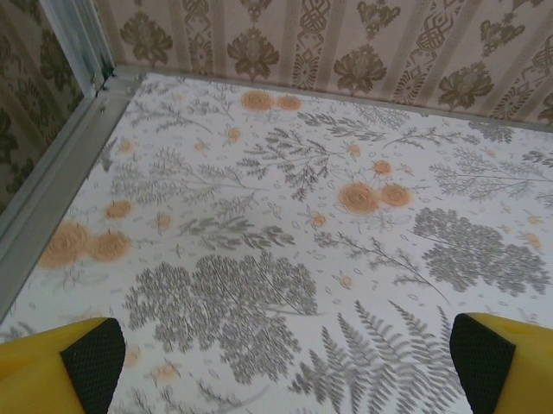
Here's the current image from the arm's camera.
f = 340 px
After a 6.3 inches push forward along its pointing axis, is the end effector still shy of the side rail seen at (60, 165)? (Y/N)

Y

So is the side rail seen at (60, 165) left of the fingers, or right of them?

To line up with the side rail seen at (60, 165), the gripper must shift left.

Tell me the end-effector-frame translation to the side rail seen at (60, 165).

Measured from the fingertips in gripper coordinates, the side rail seen at (60, 165) lies 9.1 inches left, 1.6 inches down and 10.3 inches forward.

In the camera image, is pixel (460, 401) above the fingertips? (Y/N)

N.

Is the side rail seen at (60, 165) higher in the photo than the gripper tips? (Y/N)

Y.

